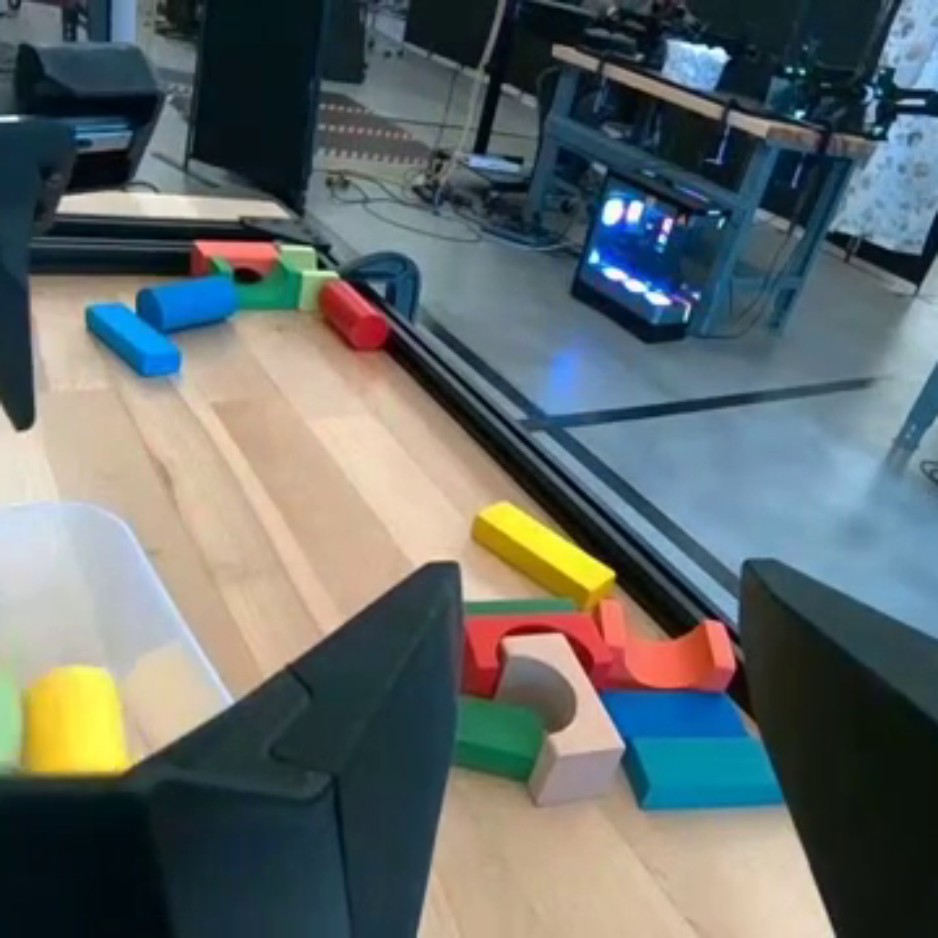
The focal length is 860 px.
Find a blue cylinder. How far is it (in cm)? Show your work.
Location: (183, 303)
Edges: (140, 314), (235, 295)
Apparent size = √((235 − 140)² + (314 − 295)²) = 97 px
Physical size ≈ 6.6 cm
Distance = focal length × physical size / apparent size = 860 × 6.6 / 97 = 58.5 cm
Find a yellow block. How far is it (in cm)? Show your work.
Location: (74, 707)
Edges: (24, 719), (121, 719)
Apparent size = 121 − 24 = 97 px
Physical size ≈ 3.0 cm
Distance = focal length × physical size / apparent size = 860 × 3.0 / 97 = 26.6 cm
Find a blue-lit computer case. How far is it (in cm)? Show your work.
Location: (647, 259)
Edges: (587, 239), (705, 279)
Apparent size = √((705 − 587)² + (279 − 239)²) = 125 px
Physical size ≈ 55.1 cm
Distance = focal length × physical size / apparent size = 860 × 55.1 / 125 = 379.1 cm
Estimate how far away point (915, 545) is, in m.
2.524
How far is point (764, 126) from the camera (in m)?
3.132
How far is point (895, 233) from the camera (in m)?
4.460
